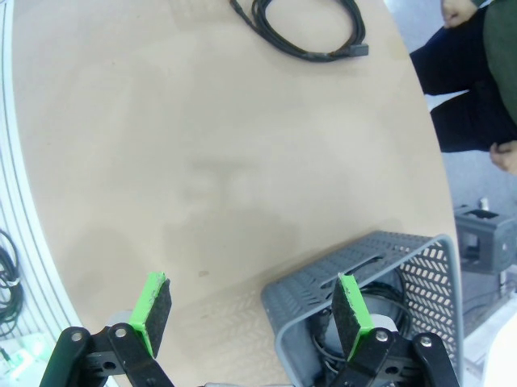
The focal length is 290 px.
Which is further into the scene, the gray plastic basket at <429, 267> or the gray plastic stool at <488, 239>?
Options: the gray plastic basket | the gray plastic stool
the gray plastic stool
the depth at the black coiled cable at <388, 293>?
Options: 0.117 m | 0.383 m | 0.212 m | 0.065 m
0.383 m
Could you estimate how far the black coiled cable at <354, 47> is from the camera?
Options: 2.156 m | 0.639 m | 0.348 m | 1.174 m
0.348 m
